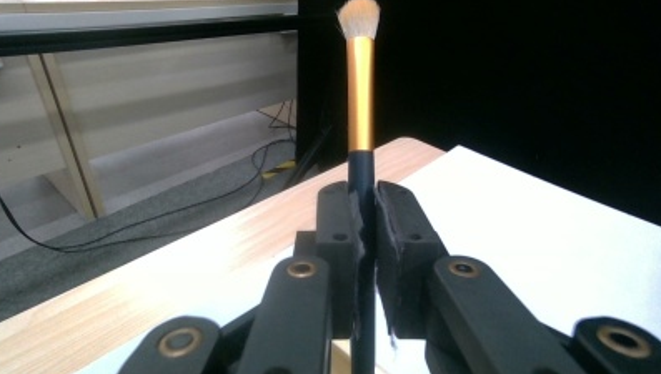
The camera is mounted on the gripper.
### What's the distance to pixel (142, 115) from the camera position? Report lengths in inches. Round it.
approx. 52 in

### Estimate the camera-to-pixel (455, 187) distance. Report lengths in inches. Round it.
approx. 20 in

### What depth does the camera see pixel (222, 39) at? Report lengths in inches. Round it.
approx. 57 in

